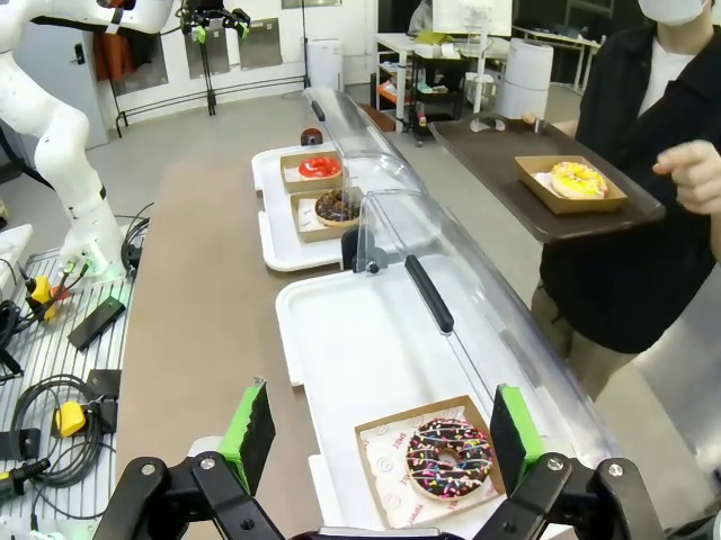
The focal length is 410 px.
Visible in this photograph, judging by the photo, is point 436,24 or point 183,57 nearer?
point 436,24

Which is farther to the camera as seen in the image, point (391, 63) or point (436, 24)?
point (391, 63)

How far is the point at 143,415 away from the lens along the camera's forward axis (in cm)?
47.5

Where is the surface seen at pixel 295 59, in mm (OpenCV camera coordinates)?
(-677, -2268, 3744)

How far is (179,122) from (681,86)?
402.0cm

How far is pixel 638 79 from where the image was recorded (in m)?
0.47

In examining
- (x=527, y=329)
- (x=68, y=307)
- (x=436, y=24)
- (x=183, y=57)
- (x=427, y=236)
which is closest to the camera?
(x=527, y=329)

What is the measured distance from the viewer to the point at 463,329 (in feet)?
1.18

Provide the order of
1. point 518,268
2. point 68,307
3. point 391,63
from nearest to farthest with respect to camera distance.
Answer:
point 68,307, point 518,268, point 391,63

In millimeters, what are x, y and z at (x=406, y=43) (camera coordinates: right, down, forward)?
(358, -1907, 2905)

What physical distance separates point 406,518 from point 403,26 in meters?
4.61

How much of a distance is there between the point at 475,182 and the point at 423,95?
85.3 centimetres

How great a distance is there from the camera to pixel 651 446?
1225mm

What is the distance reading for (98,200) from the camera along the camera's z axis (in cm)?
80.8

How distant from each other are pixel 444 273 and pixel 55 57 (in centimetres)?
414.6

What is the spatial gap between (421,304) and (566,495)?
525mm

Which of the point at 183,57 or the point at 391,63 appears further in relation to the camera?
the point at 183,57

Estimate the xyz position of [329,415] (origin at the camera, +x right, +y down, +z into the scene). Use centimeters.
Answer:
(-3.9, 16.4, 47.4)

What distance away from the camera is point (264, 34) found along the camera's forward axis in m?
3.48

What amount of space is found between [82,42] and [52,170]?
130.23 inches

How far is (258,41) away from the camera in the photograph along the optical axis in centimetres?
351.1

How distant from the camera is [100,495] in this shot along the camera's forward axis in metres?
0.51

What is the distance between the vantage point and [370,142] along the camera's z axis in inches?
26.26
